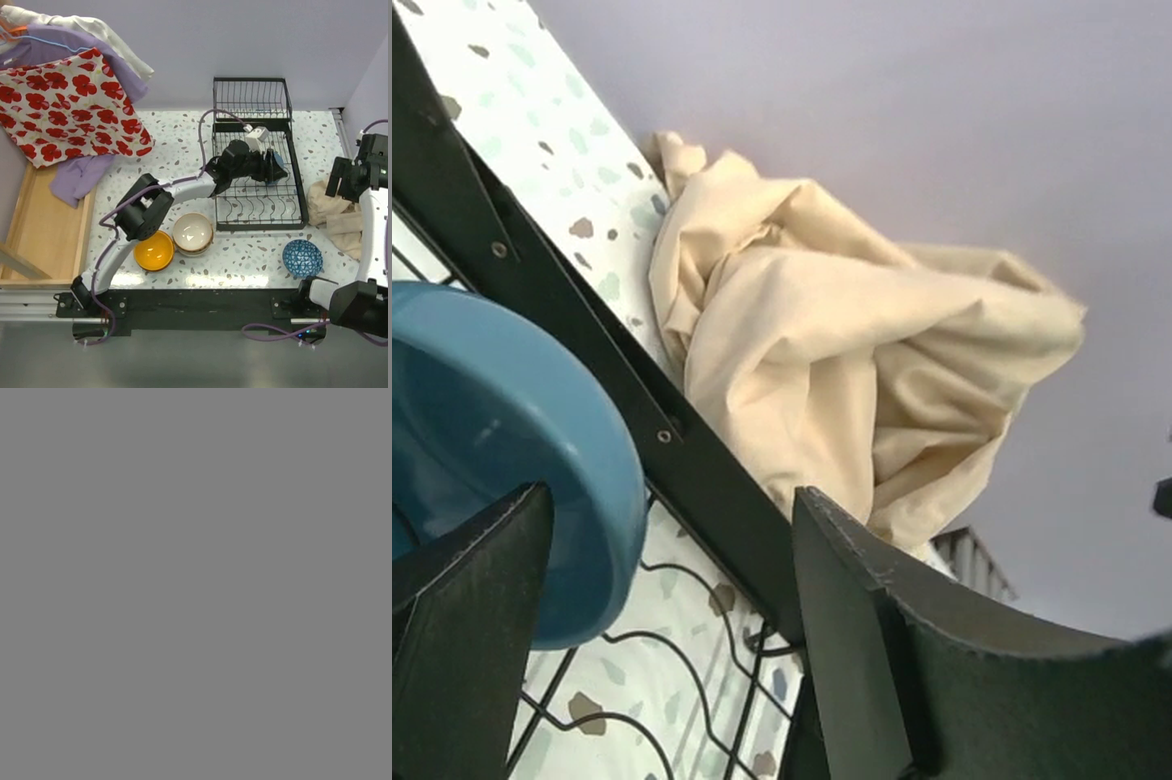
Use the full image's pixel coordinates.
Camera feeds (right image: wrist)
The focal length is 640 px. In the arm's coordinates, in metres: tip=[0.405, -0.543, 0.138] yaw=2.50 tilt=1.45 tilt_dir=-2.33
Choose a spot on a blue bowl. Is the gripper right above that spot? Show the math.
Blue bowl: at (421, 441)
Going straight down, the gripper lands at: (638, 514)
Error right in the image ≈ -0.032 m
Error up in the image ≈ 0.036 m
Image right, in the arm's axes = (cos(yaw), sin(yaw)) = (cos(2.50), sin(2.50)) = (-0.801, 0.598)
Image up, in the arm's axes = (-sin(yaw), cos(yaw)) = (-0.598, -0.801)
Move = error right × image right + error up × image up = -0.032 × (-0.801, 0.598) + 0.036 × (-0.598, -0.801) = (0.004, -0.048) m
Target = tip + move = (0.405, -0.543) + (0.004, -0.048) = (0.409, -0.591) m
Distance to move = √(0.004² + (-0.048)²) = 0.048 m
Lined up (within 0.02 m)? 0.048 ≥ 0.02, so no
